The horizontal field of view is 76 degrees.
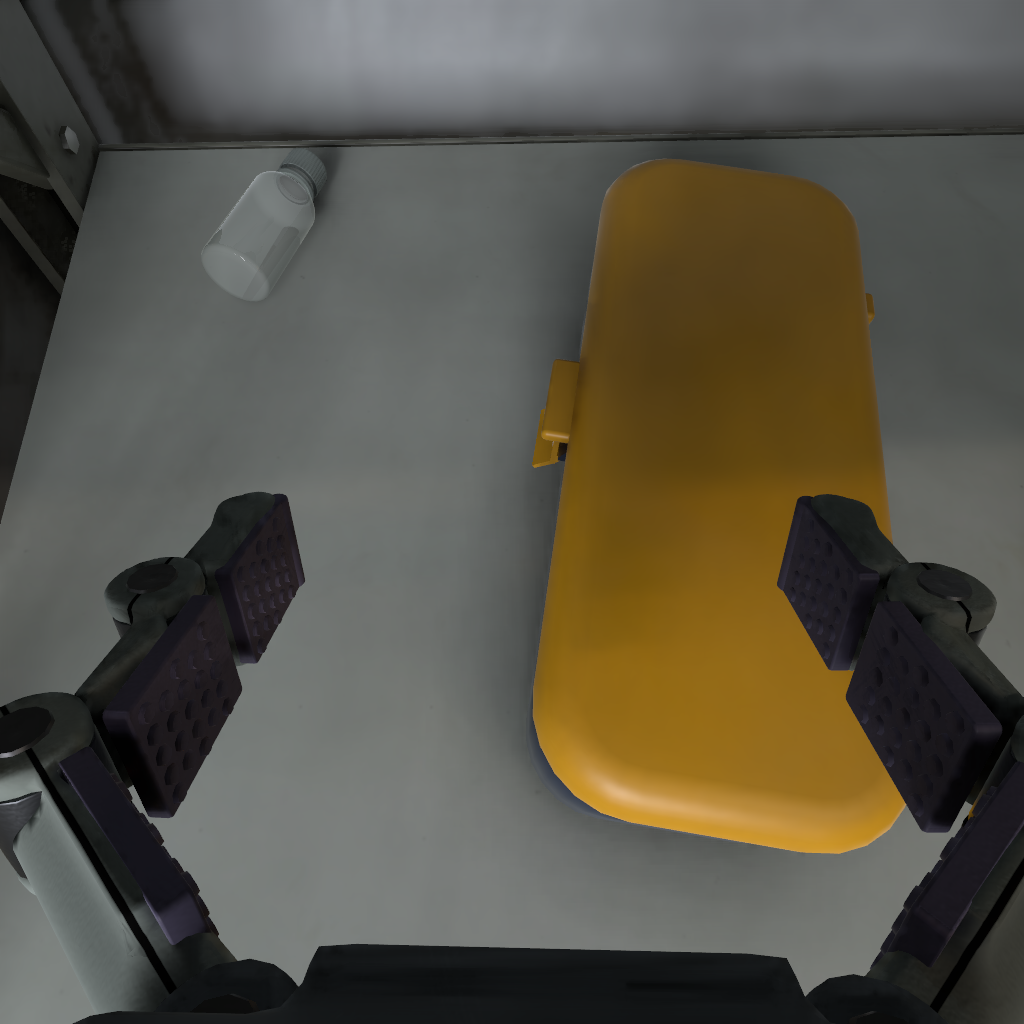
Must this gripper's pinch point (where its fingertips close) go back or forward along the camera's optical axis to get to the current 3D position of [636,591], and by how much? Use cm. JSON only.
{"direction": "forward", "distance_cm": 5.0}

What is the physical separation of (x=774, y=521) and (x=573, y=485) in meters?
0.063

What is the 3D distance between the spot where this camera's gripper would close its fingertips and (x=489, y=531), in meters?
0.143

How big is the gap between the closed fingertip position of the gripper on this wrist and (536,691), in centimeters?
6.3

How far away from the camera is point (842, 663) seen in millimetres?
119

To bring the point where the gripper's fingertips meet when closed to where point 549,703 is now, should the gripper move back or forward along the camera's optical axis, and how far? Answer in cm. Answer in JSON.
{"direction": "forward", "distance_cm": 3.8}

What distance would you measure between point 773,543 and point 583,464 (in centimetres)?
6.3

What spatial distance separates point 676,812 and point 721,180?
242mm

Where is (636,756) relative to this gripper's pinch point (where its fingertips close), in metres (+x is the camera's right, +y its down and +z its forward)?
(0.027, 0.058, 0.030)

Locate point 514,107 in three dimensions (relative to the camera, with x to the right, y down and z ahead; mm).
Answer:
(2, -312, 504)

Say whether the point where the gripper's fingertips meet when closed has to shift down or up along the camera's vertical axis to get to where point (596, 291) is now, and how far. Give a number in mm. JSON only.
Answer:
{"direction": "up", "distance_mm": 89}

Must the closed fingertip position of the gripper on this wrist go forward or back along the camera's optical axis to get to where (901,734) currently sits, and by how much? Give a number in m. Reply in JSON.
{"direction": "back", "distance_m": 0.042}

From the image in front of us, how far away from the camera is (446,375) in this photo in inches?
12.47

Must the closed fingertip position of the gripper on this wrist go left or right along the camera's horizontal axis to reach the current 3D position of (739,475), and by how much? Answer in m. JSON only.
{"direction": "right", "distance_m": 0.067}

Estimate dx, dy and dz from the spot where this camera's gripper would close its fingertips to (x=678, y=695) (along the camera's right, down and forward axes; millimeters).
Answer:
(39, 44, 38)

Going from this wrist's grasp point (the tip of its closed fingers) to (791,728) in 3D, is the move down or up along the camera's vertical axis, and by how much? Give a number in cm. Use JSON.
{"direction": "down", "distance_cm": 5.2}

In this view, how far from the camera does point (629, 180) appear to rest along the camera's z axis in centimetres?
26.9

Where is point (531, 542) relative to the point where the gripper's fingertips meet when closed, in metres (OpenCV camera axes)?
(0.003, 0.007, 0.140)

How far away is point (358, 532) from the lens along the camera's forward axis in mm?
278

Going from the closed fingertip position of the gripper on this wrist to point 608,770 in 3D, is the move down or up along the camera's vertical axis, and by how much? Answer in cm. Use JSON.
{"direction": "down", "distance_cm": 6.1}
